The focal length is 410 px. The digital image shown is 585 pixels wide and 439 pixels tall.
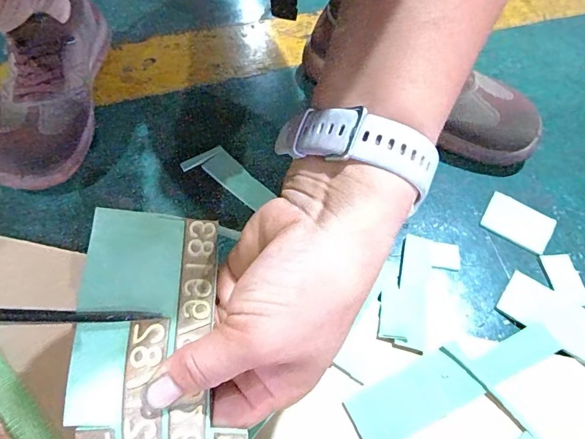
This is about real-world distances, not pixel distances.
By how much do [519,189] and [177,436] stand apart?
1.172 feet

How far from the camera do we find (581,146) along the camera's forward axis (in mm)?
426

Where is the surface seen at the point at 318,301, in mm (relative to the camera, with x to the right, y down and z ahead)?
(9, 30, 150)

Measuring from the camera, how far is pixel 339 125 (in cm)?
16.9

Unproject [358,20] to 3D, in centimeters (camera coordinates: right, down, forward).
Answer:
(3.0, -9.0, 18.5)

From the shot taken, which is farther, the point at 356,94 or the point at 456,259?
the point at 456,259

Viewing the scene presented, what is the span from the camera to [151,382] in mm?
168

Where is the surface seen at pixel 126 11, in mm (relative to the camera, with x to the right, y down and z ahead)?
(-231, -290, 555)

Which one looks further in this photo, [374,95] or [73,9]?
[73,9]

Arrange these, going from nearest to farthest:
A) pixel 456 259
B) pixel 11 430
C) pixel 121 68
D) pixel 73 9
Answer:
1. pixel 11 430
2. pixel 456 259
3. pixel 73 9
4. pixel 121 68

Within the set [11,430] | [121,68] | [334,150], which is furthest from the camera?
[121,68]

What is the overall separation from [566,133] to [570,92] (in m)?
0.075

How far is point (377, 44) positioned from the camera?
0.173 metres

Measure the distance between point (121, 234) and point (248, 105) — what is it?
0.982 feet

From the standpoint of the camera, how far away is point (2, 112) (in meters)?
0.375

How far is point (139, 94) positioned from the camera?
454mm

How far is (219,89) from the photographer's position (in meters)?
0.469

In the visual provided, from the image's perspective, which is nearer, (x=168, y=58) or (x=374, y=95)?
(x=374, y=95)

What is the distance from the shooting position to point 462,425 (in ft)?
0.897

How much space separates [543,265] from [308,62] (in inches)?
11.98

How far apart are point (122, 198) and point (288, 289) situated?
27.4cm

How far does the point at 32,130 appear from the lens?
0.364 meters

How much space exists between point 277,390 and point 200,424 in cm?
3.6
